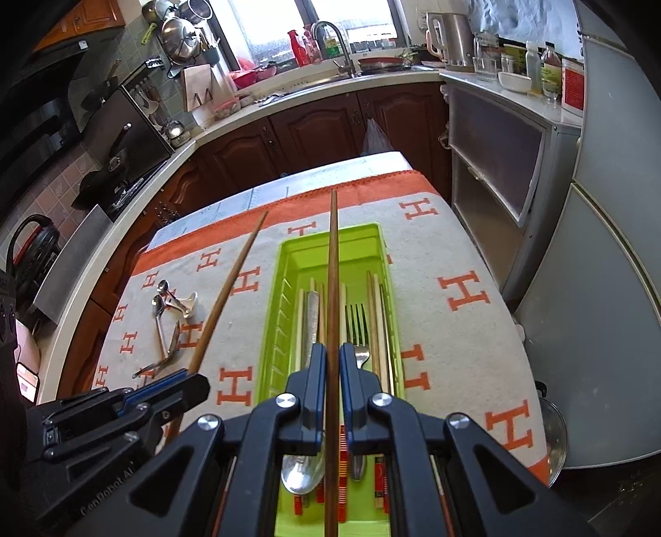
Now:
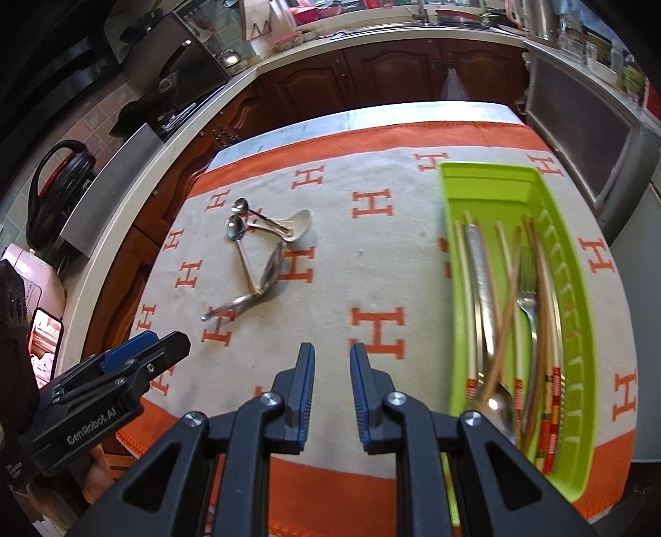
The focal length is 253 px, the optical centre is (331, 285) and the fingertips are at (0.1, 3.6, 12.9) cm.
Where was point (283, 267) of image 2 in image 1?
[182, 338]
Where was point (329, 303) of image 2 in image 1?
[207, 365]
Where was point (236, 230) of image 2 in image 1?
[158, 308]
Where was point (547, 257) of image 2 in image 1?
[384, 308]
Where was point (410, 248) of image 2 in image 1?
[263, 317]
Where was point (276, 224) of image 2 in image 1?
[180, 304]
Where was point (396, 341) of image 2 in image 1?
[246, 392]
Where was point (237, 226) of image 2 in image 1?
[158, 305]
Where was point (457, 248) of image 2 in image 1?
[296, 314]
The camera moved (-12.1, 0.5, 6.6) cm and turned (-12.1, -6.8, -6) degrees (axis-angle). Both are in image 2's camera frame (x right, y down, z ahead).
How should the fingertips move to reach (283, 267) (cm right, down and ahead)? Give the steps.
In image 1: (182, 338)
Lens distortion: too large to triangulate
Estimated depth ≈ 26.8 cm
Right of the camera = (x - centre x) * depth / focal length = (283 - 331) * 26.8 / 253 = -5.1 cm
Down from the camera = (y - centre y) * depth / focal length = (267 - 285) * 26.8 / 253 = -1.9 cm
From the fingertips = (right, down, depth) - fingertips = (-5.1, -1.9, 26.8) - (0.1, 3.6, 12.9) = (-5.2, -5.5, 13.9) cm
Between the fingers? no
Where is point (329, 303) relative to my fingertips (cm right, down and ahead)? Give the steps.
In image 1: (207, 365)
Lens distortion: too large to triangulate
Estimated depth ≈ 23.2 cm
Right of the camera = (x - centre x) * depth / focal length = (329 - 331) * 23.2 / 253 = -0.2 cm
Down from the camera = (y - centre y) * depth / focal length = (303 - 285) * 23.2 / 253 = 1.7 cm
From the fingertips = (right, down, depth) - fingertips = (-0.2, 1.7, 23.2) - (0.1, 3.6, 12.9) = (-0.3, -1.9, 10.3) cm
Between the fingers? no
